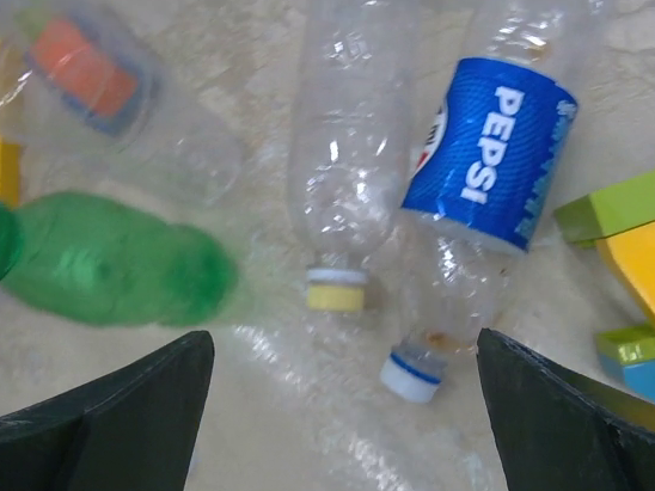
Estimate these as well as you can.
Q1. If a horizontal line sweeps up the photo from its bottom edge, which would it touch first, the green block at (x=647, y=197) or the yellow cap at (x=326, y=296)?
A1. The yellow cap.

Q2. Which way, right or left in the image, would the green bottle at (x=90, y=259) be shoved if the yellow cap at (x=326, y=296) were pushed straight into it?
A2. Left.

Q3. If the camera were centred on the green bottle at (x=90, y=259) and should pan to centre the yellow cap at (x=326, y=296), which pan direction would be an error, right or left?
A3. Left.

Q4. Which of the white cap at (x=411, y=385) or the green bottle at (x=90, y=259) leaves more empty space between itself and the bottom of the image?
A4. The green bottle.

